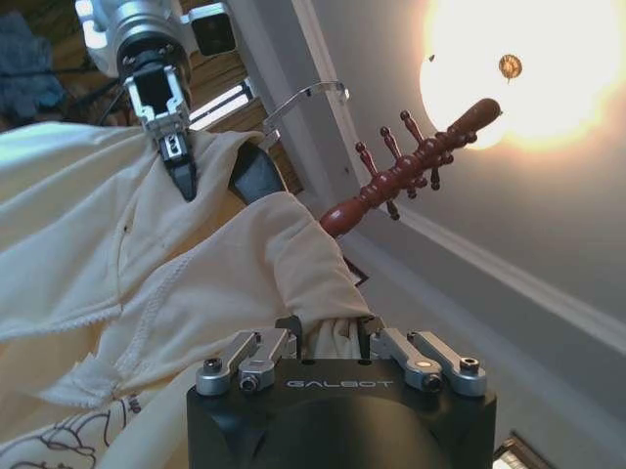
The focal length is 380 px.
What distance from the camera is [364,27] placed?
2.878 meters

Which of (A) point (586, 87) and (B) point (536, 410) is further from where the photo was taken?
(B) point (536, 410)

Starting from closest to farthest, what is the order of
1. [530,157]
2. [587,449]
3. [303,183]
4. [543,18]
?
[543,18]
[530,157]
[587,449]
[303,183]

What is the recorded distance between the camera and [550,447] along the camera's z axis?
297.9 cm

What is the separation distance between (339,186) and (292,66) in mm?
1603

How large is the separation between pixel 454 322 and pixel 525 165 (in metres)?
2.209

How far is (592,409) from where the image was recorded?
3017 millimetres

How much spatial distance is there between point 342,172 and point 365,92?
4.412 feet

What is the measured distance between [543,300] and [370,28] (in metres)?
2.395

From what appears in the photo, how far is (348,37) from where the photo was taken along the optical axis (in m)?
3.129

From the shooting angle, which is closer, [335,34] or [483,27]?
[483,27]

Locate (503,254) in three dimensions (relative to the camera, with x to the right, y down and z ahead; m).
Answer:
(1.575, 0.140, 3.092)

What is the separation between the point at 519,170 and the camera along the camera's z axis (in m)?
2.406

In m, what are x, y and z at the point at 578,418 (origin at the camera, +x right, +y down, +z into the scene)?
(2.158, 1.457, 3.041)

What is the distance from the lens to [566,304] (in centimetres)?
270.8

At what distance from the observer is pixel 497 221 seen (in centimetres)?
289.6

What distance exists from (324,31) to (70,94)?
7.358 feet

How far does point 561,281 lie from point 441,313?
165.4cm

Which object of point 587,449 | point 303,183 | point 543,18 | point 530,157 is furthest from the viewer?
point 303,183

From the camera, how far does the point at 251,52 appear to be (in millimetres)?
4173

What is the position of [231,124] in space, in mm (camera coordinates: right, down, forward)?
(-1019, -1482, 5021)

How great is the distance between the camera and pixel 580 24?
1629mm

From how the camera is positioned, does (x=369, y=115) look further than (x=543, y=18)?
Yes
